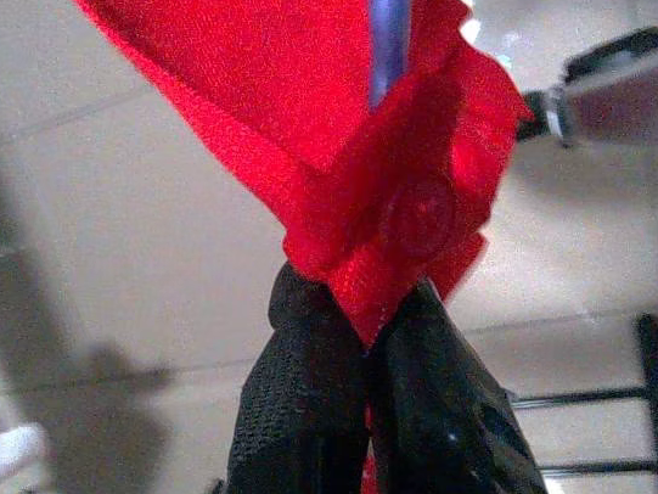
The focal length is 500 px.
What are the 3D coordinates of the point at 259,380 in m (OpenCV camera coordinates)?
(-0.009, 0.017, 0.063)

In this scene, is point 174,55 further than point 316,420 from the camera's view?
Yes

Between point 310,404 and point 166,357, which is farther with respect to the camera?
point 166,357

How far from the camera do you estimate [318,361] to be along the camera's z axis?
6.1 cm

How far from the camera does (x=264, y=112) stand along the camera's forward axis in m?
0.081

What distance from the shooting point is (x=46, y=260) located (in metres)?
0.980

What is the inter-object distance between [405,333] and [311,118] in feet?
0.131

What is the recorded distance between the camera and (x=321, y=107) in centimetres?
8.4

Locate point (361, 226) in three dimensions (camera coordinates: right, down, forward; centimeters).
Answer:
(0.4, -0.3, 6.5)

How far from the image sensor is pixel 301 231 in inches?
2.60

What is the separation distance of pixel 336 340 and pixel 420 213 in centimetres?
2.0

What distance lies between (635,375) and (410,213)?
2.959 ft

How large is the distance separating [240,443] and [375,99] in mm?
53

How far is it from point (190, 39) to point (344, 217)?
0.145 ft

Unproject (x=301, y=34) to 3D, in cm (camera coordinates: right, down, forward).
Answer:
(-0.5, -3.9, 9.0)

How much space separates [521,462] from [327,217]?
1.54 inches

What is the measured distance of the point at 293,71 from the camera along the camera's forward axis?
87 mm

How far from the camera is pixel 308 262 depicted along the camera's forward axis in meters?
0.067

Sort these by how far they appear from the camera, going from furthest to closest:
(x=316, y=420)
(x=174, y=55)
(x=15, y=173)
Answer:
(x=15, y=173) → (x=174, y=55) → (x=316, y=420)

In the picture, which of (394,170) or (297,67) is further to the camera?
(297,67)

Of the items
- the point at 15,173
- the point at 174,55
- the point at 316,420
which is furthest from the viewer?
the point at 15,173

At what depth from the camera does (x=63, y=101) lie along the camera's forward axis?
88.6 centimetres

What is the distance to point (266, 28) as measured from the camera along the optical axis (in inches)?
3.51
